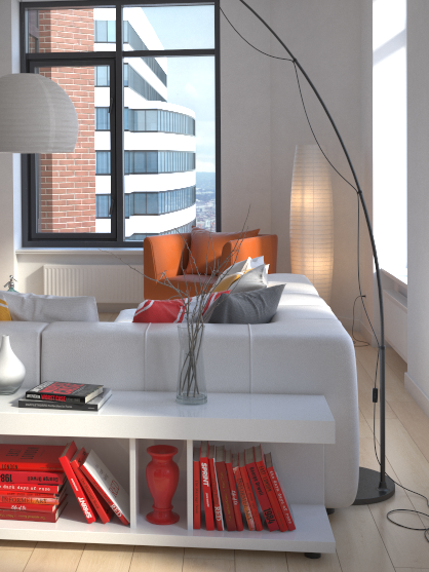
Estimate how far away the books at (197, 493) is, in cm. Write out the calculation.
Opposite edges: (196, 448), (197, 529)
Real size ≈ 29.7 cm
Size in pixels = sqrt((197 - 196)^2 + (529 - 448)^2) = 81 px
Focal length ≈ 910 px
Distance from the camera = focal length * real size / size in pixels = 910 * 29.7 / 81 = 333.7 cm
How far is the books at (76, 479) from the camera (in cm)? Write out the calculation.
Opposite edges: (66, 445), (88, 523)
Real size ≈ 30.3 cm
Size in pixels = sqrt((88 - 66)^2 + (523 - 445)^2) = 81 px
Distance from the camera = focal length * real size / size in pixels = 910 * 30.3 / 81 = 340.4 cm
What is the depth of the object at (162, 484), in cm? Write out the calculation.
Opposite edges: (162, 444), (162, 524)
Real size ≈ 29.5 cm
Size in pixels = 524 - 444 = 80 px
Distance from the camera = focal length * real size / size in pixels = 910 * 29.5 / 80 = 335.6 cm
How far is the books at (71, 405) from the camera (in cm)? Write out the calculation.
Opposite edges: (17, 405), (111, 395)
Real size ≈ 35.4 cm
Size in pixels = sqrt((111 - 17)^2 + (405 - 395)^2) = 95 px
Distance from the camera = focal length * real size / size in pixels = 910 * 35.4 / 95 = 339.1 cm
